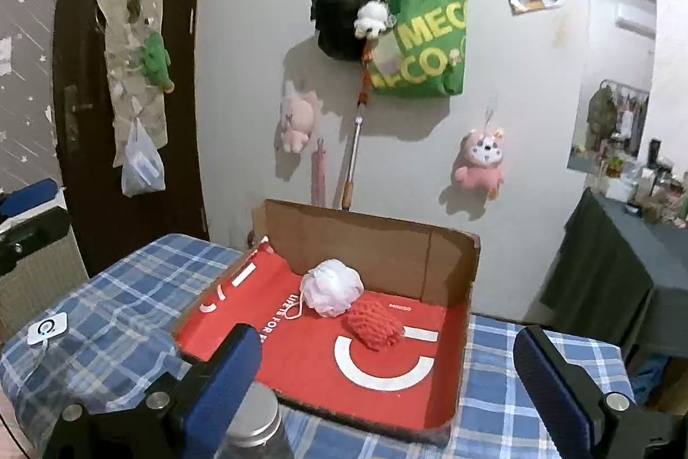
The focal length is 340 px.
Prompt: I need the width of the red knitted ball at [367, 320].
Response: Probably around 7.9 centimeters.

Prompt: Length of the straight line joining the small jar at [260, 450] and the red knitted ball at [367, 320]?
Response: It's about 25.2 centimeters.

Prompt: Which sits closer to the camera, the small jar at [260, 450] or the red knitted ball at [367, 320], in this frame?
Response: That's the small jar.

